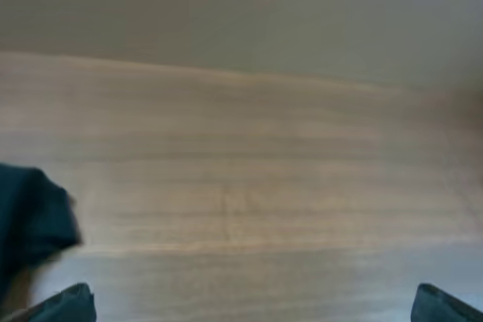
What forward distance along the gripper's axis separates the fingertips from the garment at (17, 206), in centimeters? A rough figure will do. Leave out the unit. 19
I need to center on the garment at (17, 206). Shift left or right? left
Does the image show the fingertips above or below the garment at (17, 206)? below
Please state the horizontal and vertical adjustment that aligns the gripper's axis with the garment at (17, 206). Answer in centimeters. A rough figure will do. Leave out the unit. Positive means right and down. [-22, 8]
